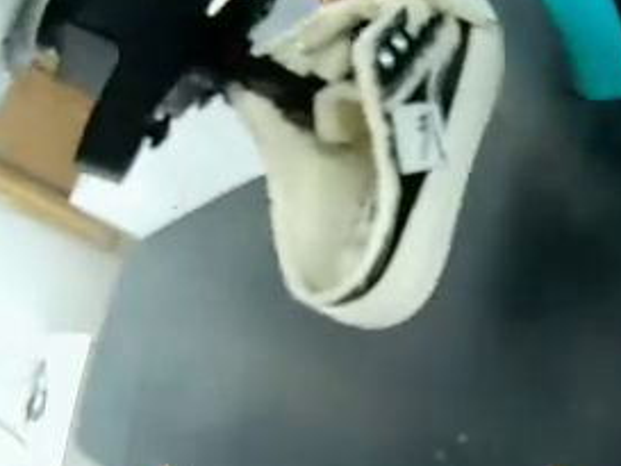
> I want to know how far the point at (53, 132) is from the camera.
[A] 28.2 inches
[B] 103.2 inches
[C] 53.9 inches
[C] 53.9 inches
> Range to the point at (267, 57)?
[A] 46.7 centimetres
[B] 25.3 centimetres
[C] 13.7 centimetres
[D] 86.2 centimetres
[B] 25.3 centimetres
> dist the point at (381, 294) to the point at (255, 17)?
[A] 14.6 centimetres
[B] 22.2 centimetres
[A] 14.6 centimetres
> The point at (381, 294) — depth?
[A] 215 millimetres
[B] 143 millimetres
[A] 215 millimetres
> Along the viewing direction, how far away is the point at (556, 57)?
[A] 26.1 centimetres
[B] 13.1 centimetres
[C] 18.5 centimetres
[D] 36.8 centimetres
[D] 36.8 centimetres
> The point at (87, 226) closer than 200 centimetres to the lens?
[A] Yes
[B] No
[A] Yes
